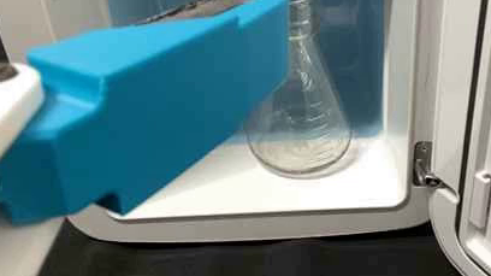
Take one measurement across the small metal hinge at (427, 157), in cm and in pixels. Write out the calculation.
Actual size: about 2.8 cm
Endpoints: (427, 141), (427, 186)
Size in pixels = 186 - 141 = 45 px
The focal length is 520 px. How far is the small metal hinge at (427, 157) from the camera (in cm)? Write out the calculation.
Distance from the camera = focal length * actual size / size in pixels = 520 * 2.8 / 45 = 32.4 cm
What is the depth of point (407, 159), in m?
0.340
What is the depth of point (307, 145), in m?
0.424
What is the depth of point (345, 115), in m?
0.456
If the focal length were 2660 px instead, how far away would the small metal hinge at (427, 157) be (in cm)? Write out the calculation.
Distance from the camera = focal length * actual size / size in pixels = 2660 * 2.8 / 45 = 165.5 cm
